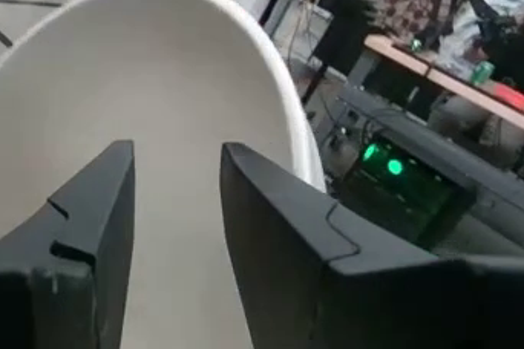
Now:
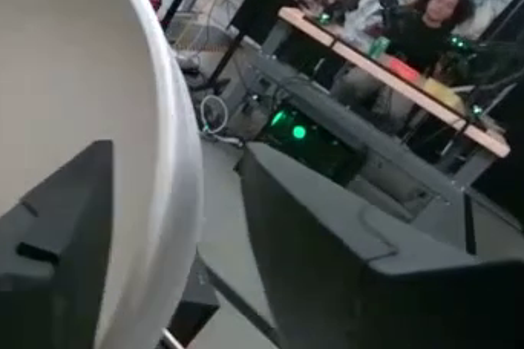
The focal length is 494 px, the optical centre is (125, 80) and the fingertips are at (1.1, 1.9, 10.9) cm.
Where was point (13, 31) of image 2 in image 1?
[136, 77]
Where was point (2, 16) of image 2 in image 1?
[126, 64]
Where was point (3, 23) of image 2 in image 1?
[127, 71]
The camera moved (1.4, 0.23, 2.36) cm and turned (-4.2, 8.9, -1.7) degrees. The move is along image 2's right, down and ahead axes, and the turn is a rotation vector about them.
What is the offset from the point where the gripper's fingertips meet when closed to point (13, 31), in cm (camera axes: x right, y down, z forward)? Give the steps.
Match in image 1: (136, 77)
Lens distortion: small
With the camera's turn undone = (136, 77) rotated by (4.2, -8.9, 1.7) degrees = (59, 40)
Shift in x = 59 - 13 = 46 px
Pixels from centre = 59 - 125 = -66 px
Depth = (focal length · move right - pixels from centre · move ahead) / shift = (494 · 1.4 - (-66) · 2.36) / 46 = (691.6 - (-155.76)) / 46 = 847.36 / 46 = 18.4 cm
Right of the camera = (x - centre x) · depth / focal length = (13 - 125) · 18.4 / 494 = -4.2 cm
Down from the camera = (y - centre y) · depth / focal length = (31 - 80) · 18.4 / 494 = -1.8 cm
Offset = (right, down, depth) - fingertips = (-4.2, -1.8, 18.4) - (1.1, 1.9, 10.9) = (-5.3, -3.7, 7.5) cm
Is that point where the fingertips would close? no
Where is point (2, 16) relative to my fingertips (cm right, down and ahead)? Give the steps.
Match in image 1: (126, 64)
Lens distortion: small
With the camera's turn undone = (126, 64) rotated by (4.2, -8.9, 1.7) degrees = (49, 26)
Shift in x = 49 - 2 = 47 px
Pixels from centre = 49 - 125 = -76 px
Depth = (focal length · move right - pixels from centre · move ahead) / shift = (494 · 1.4 - (-76) · 2.36) / 47 = (691.6 - (-179.36)) / 47 = 870.96 / 47 = 18.5 cm
Right of the camera = (x - centre x) · depth / focal length = (2 - 125) · 18.5 / 494 = -4.6 cm
Down from the camera = (y - centre y) · depth / focal length = (16 - 80) · 18.5 / 494 = -2.4 cm
Offset = (right, down, depth) - fingertips = (-4.6, -2.4, 18.5) - (1.1, 1.9, 10.9) = (-5.7, -4.3, 7.6) cm
Is that point where the fingertips would close? no
